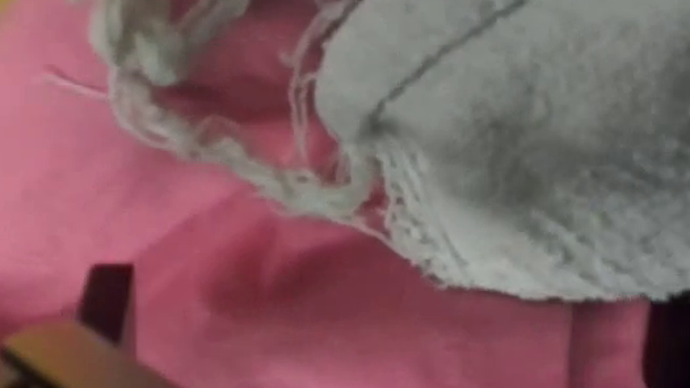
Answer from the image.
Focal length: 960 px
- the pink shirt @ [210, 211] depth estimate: 7.7 in
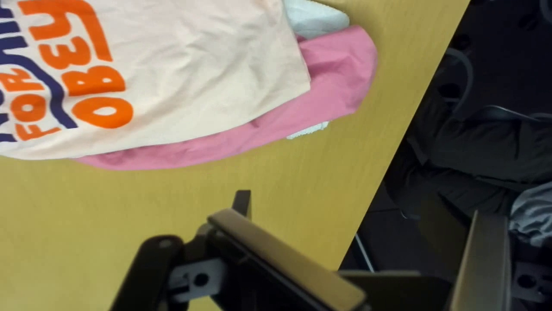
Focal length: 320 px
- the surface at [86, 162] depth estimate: 14.3 in
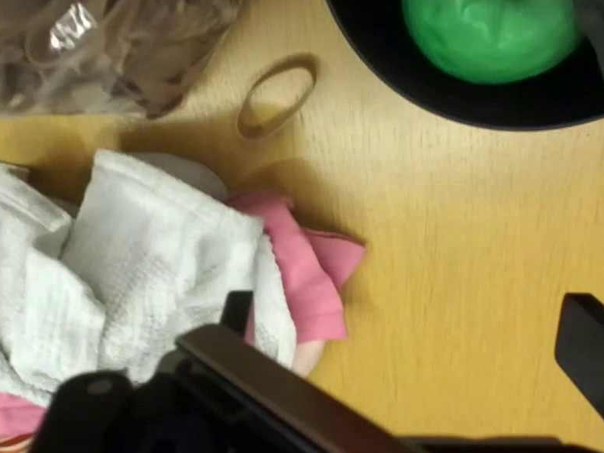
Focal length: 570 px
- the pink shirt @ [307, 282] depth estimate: 12.9 in
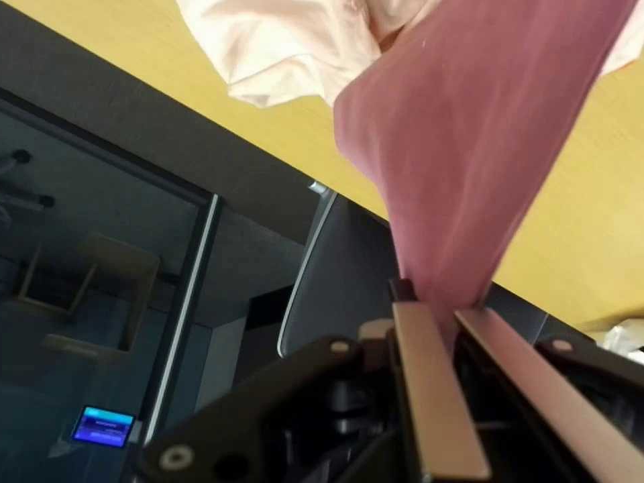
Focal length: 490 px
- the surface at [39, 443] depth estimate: 120.4 in
